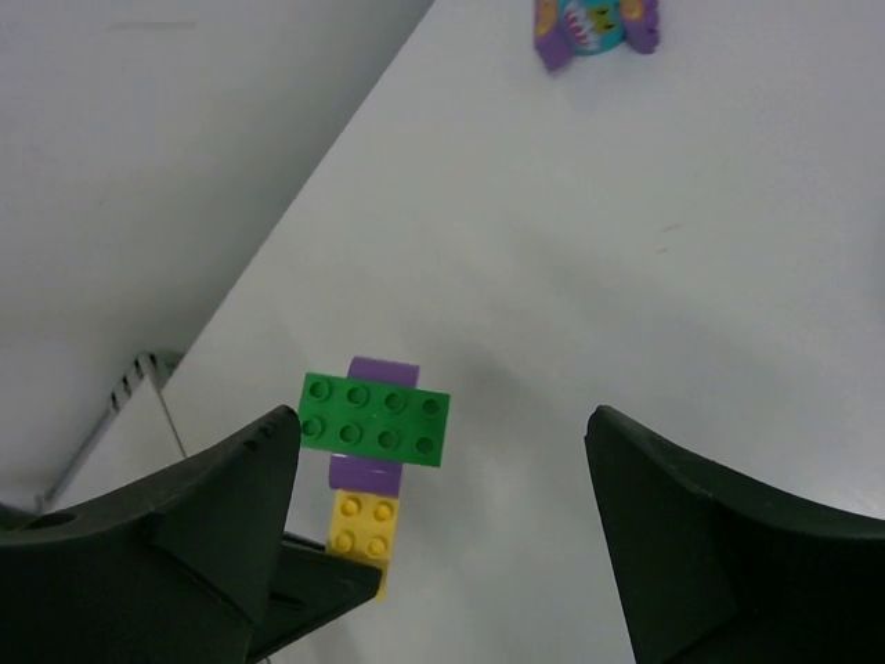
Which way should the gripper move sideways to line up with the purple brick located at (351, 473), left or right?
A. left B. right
A. left

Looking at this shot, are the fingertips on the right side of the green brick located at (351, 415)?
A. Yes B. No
A. Yes

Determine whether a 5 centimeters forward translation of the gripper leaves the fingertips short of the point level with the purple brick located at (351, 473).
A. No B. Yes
A. No

